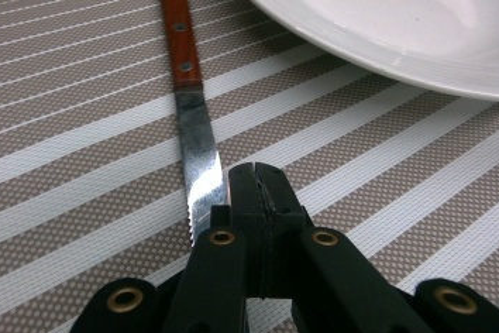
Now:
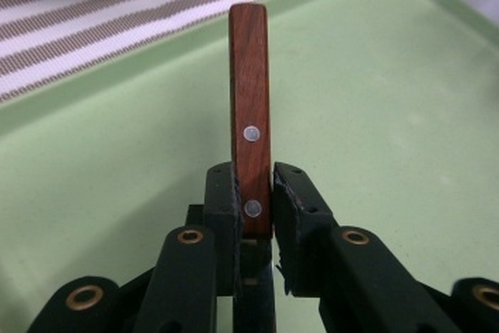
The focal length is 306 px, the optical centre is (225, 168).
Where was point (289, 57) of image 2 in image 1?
out of view
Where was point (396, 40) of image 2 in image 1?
out of view
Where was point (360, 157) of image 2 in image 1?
out of view
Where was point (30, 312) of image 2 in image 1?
out of view
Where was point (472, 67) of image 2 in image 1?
out of view
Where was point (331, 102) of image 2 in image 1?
out of view
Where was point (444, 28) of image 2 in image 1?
out of view
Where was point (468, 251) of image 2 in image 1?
out of view
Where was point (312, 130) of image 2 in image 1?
out of view
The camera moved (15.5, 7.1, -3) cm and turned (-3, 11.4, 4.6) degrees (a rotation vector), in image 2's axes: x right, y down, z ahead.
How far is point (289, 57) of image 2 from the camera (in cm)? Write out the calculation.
Match in image 1: out of view, so can't triangulate
Estimated depth ≈ 19.5 cm
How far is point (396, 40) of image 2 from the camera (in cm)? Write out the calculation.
Match in image 1: out of view, so can't triangulate
Estimated depth ≈ 23.3 cm
